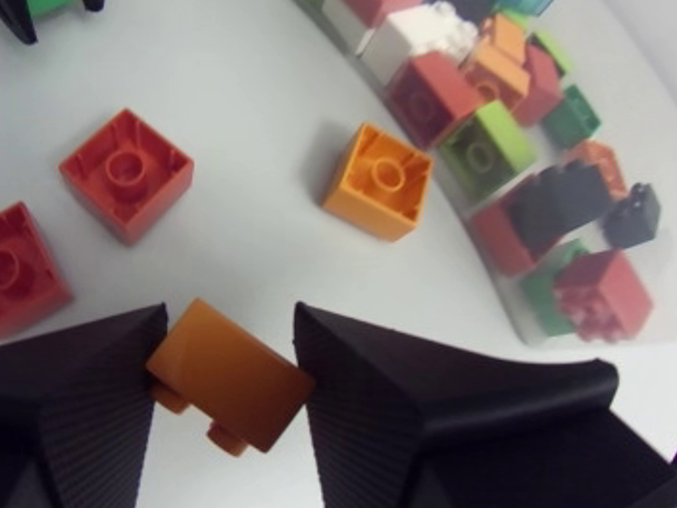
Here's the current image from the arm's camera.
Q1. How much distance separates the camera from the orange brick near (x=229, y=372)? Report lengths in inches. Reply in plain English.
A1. It's roughly 3 inches from the lens.

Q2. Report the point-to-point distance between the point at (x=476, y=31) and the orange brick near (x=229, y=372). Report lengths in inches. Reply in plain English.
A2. Roughly 5 inches in a straight line.

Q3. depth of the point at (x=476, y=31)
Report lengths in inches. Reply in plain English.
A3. The camera is 5 inches from the point at (x=476, y=31).

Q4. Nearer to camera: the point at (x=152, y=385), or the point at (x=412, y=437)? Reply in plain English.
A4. The point at (x=412, y=437), it seems.

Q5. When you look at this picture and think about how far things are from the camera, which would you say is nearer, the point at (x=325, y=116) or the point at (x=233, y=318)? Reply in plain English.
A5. I'd say the point at (x=233, y=318).

